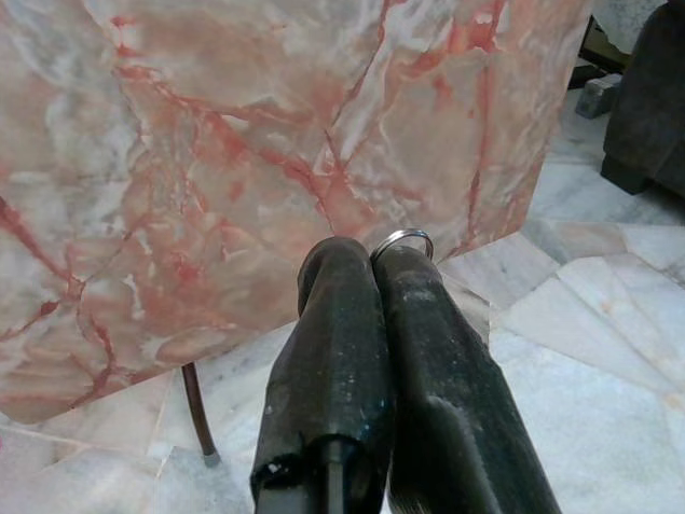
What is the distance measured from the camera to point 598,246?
1125 millimetres

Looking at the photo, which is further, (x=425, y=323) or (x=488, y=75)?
(x=488, y=75)

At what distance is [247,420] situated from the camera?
0.813 metres

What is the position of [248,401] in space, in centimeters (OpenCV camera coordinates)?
(-18.3, 27.9, 83.8)

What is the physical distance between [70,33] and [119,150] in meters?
0.102

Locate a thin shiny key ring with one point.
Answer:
[401, 240]

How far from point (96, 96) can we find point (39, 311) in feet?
0.847

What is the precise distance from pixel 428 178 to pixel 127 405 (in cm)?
71.0

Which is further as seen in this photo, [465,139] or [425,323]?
[465,139]

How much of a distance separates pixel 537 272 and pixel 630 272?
0.231 m

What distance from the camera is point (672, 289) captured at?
102.5 cm

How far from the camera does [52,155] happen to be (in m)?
0.382

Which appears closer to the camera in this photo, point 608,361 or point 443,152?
point 443,152

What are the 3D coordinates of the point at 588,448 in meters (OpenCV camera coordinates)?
(0.444, 0.347, 0.783)

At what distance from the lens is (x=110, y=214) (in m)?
0.439

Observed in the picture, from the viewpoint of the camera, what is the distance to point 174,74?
0.384m

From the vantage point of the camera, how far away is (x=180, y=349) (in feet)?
1.992

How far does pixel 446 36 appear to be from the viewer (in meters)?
0.490
